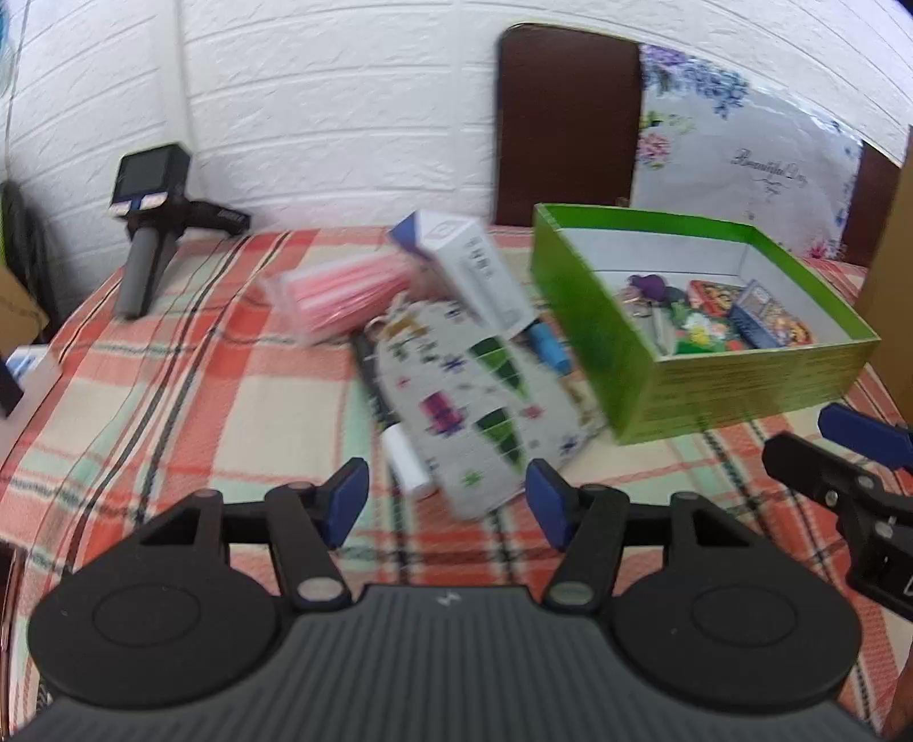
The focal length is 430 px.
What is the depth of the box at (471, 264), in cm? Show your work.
True size ≈ 3.4 cm
Edges: (451, 287), (492, 243)
Apparent size = √((492 − 451)² + (287 − 243)²) = 60 px
Depth = focal length × true size ÷ apparent size = 430 × 3.4 ÷ 60 = 24.4 cm
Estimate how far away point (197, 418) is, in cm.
24.4
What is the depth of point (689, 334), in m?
0.289
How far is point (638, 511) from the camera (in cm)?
9.1
